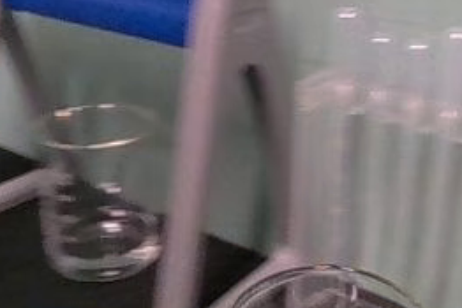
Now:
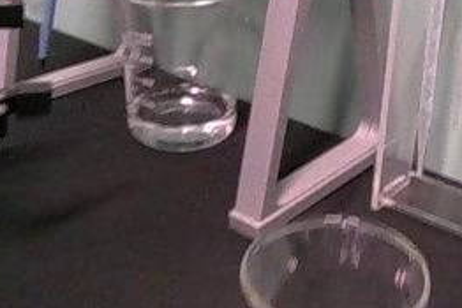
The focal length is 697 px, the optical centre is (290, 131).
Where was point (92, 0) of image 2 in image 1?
[15, 113]
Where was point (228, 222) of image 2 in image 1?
out of view
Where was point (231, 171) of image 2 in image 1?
out of view
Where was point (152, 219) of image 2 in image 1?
out of view
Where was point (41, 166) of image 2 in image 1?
out of view
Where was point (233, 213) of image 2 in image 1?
out of view
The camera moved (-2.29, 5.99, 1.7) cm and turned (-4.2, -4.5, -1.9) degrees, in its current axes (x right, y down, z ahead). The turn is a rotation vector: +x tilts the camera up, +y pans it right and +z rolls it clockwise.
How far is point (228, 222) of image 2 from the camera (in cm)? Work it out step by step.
In image 1: out of view, so can't triangulate
Estimated depth ≈ 45.1 cm
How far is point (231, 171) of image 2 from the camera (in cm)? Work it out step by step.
In image 1: out of view, so can't triangulate
Estimated depth ≈ 51.2 cm
